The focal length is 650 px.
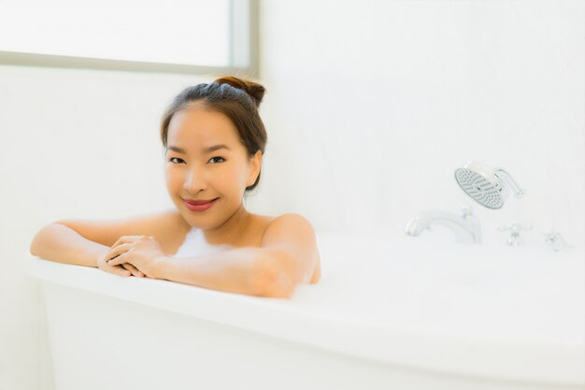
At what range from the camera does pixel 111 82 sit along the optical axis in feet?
5.93

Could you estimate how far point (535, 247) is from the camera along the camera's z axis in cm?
154

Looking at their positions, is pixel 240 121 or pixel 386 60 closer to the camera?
pixel 240 121

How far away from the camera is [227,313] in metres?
0.96

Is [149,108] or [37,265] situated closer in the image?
[37,265]

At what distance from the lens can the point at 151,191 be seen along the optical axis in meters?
1.91

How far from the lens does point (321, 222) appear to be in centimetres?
206

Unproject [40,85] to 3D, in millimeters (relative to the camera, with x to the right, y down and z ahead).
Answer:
(-645, -280, 1660)

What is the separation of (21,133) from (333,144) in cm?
90

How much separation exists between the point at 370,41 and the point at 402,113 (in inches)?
9.7

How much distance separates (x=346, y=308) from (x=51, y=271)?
1.95ft

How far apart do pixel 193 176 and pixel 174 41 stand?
103 centimetres

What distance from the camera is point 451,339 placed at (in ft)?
2.47

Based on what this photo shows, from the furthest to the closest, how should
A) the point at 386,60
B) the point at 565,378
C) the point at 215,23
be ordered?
the point at 215,23, the point at 386,60, the point at 565,378

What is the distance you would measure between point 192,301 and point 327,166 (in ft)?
3.61

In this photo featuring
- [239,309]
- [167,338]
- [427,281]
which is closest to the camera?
[239,309]

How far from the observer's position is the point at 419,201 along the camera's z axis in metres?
1.79

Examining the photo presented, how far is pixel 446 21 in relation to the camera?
1.70 meters

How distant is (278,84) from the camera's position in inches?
87.0

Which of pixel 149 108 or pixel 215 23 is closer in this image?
pixel 149 108

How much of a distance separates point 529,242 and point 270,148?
97cm

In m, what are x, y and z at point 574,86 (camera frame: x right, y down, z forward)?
(0.64, -0.25, 1.48)

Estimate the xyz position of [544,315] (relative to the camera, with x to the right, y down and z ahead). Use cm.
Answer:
(51, 24, 131)
